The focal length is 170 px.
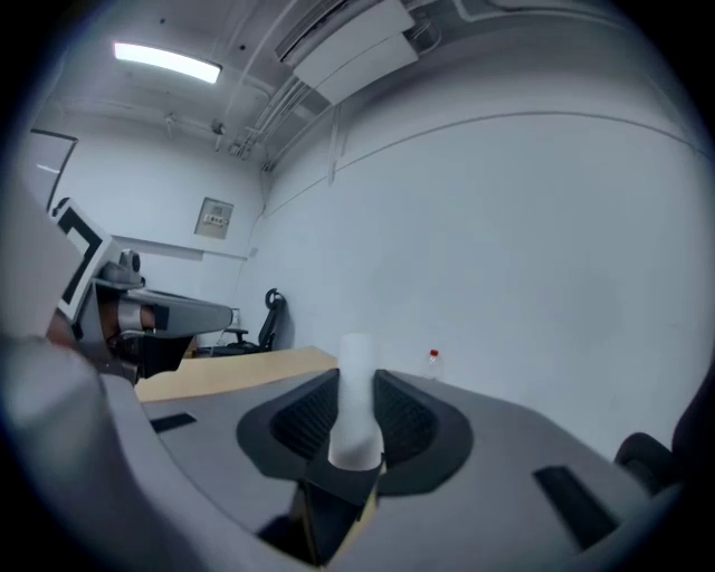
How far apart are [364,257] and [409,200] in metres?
0.39

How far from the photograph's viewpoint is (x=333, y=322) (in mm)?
1062

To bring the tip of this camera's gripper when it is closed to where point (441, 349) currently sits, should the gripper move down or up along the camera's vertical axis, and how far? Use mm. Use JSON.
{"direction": "down", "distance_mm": 204}

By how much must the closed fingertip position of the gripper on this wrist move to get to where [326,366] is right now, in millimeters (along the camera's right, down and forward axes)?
(-168, 387, 756)

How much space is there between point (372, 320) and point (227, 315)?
0.77 meters

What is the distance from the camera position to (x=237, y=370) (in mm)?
635

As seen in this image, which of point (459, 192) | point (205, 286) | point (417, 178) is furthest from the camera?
point (205, 286)

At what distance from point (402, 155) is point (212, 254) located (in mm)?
2680

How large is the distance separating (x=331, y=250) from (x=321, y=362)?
732mm

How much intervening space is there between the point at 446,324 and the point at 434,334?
0.07 meters

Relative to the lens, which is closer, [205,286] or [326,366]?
[326,366]

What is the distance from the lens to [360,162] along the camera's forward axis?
1078mm

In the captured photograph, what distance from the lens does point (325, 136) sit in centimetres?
150.8

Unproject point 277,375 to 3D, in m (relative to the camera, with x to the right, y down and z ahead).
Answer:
(-0.373, 0.411, 0.679)

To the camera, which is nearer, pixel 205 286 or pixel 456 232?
pixel 456 232

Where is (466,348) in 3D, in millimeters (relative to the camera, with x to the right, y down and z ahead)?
(417, 238, 567)

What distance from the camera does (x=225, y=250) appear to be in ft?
6.89

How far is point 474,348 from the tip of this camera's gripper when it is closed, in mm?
654

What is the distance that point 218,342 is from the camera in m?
2.04

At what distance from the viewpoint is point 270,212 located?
7.037 ft

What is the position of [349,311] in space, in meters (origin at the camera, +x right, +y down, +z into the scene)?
(-0.057, 0.144, 0.982)

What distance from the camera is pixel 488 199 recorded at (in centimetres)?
55.0

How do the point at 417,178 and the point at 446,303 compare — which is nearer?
the point at 446,303

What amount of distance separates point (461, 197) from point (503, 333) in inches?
23.02

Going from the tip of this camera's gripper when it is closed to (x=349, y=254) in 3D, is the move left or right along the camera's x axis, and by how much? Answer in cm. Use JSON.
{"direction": "left", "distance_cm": 5.4}

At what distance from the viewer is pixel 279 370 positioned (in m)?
0.73

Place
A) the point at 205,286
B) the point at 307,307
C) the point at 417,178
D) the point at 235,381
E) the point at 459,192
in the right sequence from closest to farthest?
the point at 235,381, the point at 459,192, the point at 417,178, the point at 307,307, the point at 205,286
